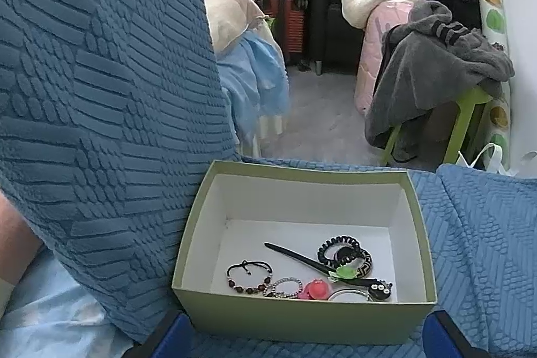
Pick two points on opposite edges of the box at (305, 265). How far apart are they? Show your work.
Actual span: about 19.7 cm
Opposite edges: (301, 341), (311, 170)
Span in pixels = sqrt((311 - 301)^2 + (341 - 170)^2) = 171 px
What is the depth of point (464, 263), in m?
0.433
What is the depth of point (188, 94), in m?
0.341
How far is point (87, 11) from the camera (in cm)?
15.2
